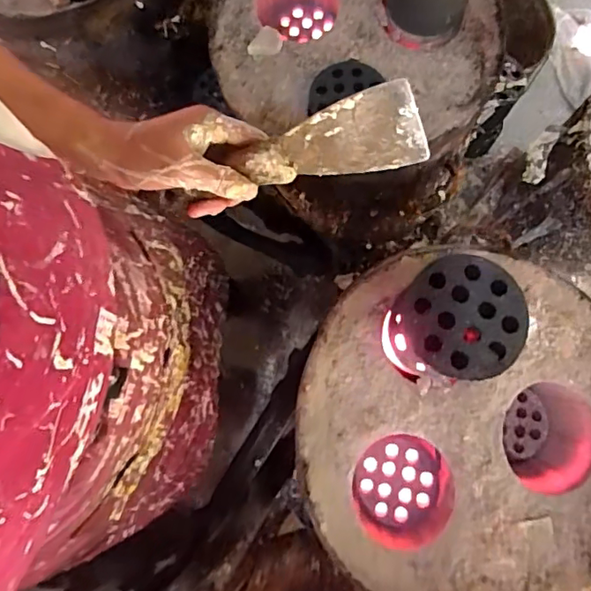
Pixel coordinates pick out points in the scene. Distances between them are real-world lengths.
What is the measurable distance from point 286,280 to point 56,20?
834 mm

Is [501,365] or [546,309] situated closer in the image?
[501,365]

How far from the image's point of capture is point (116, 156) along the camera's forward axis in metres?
0.388

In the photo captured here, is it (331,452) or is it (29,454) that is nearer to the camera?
(29,454)

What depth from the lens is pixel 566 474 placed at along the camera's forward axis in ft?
2.194

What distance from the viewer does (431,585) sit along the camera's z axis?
23.30 inches

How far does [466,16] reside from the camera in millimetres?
634

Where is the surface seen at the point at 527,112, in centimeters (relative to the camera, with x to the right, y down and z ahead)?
(69.6, -54.7, 147.1)

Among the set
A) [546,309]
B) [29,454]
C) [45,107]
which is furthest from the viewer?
[546,309]

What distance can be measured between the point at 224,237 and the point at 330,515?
91.7 centimetres

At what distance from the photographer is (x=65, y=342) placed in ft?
0.965

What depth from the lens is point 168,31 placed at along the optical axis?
761 mm

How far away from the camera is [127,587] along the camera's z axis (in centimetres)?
117.5

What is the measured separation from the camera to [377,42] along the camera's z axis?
2.066 feet

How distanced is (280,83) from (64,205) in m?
0.384

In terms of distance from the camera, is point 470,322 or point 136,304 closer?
point 470,322

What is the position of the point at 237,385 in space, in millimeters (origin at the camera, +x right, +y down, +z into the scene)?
(-129, 200, 1387)

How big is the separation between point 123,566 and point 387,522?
2.351ft

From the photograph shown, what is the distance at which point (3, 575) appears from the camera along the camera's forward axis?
0.309 m

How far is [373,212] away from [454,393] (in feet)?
0.969

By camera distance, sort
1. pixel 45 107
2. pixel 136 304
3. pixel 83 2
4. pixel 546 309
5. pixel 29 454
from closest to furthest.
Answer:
pixel 29 454 → pixel 45 107 → pixel 136 304 → pixel 546 309 → pixel 83 2

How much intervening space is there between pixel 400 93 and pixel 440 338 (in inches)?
7.76

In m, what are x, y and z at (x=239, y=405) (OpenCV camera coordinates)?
(-0.123, 0.245, 1.391)
